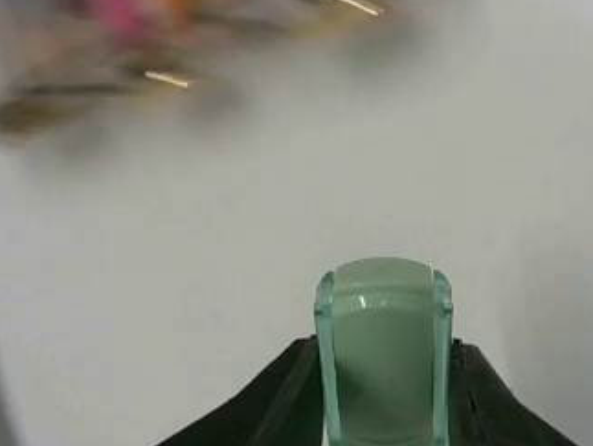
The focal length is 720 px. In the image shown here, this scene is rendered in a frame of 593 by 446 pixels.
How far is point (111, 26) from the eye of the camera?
336mm

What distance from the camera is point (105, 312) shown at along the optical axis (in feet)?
1.273

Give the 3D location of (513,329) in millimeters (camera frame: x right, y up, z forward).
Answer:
(84, -41, 271)

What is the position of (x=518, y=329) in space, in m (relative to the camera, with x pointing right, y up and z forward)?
(0.086, -0.041, 0.269)

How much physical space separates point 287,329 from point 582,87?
0.543 feet

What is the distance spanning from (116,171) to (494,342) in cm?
19.8

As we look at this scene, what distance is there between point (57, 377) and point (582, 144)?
0.311 m

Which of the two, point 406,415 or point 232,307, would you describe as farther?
point 232,307

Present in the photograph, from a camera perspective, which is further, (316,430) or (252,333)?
(252,333)

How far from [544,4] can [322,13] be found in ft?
0.289

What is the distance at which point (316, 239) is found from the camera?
311 millimetres

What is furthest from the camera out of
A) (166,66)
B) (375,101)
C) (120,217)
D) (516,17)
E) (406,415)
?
(120,217)

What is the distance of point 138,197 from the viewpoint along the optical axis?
360mm

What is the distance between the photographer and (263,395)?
4.42 inches

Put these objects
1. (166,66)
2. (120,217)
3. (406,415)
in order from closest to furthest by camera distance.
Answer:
(406,415), (166,66), (120,217)

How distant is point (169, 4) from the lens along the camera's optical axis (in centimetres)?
31.6

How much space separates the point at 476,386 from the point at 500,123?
0.167 m

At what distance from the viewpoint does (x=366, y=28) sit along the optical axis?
0.281 m

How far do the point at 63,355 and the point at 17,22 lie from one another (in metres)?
0.171

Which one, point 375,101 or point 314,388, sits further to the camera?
point 375,101

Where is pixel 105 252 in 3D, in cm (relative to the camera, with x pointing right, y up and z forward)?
(-9.4, -1.5, 37.9)

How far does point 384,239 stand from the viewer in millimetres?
293

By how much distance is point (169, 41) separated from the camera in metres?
0.325
